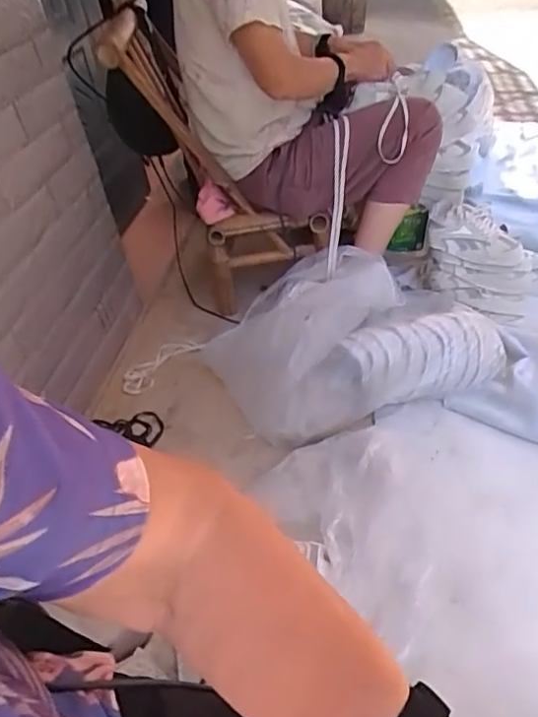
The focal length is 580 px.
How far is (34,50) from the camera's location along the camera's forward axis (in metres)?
1.037

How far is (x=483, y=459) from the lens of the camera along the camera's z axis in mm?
1003

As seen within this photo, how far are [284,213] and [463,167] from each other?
1.468 feet

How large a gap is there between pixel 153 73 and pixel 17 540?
3.838ft

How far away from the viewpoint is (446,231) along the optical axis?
1.276 meters

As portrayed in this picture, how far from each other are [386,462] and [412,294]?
555 millimetres

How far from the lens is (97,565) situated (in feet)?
0.784

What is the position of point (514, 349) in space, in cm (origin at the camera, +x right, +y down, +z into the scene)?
(49.5, -1.9, 112.5)

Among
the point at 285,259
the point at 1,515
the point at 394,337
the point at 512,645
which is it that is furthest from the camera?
the point at 285,259

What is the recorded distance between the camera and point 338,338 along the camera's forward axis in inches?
41.68

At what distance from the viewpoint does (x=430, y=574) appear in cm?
82.6

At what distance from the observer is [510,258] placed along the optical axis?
124.3cm

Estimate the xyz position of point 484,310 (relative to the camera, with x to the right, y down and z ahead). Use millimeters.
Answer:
(486, -107, 1269)

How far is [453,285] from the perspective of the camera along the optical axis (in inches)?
52.02

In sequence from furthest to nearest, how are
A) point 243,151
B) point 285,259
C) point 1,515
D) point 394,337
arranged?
point 285,259 → point 243,151 → point 394,337 → point 1,515

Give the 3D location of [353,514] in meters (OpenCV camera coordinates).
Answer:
(0.132, 0.241, 0.873)

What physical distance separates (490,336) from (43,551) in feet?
3.450

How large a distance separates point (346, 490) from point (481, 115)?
1.398 m

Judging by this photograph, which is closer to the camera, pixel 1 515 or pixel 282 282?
pixel 1 515

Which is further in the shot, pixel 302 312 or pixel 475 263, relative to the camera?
pixel 475 263

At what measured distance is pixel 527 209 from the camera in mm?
1681

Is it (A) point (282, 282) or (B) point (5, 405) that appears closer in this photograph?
(B) point (5, 405)

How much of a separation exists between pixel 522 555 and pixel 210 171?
97.2 cm
